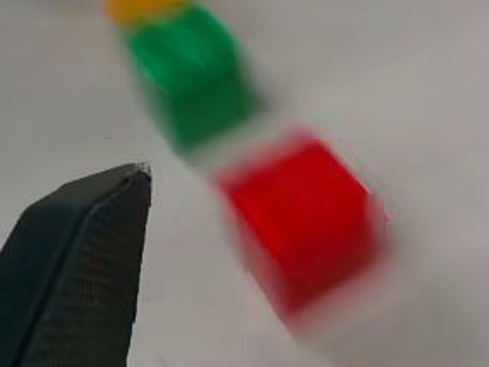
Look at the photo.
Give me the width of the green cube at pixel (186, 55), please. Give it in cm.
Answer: Roughly 3.0 centimeters
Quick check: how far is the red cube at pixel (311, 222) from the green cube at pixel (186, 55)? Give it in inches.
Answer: Roughly 2.9 inches
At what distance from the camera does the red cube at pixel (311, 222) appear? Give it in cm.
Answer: Roughly 15.7 centimeters
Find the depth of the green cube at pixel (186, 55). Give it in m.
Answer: Roughly 0.205 meters
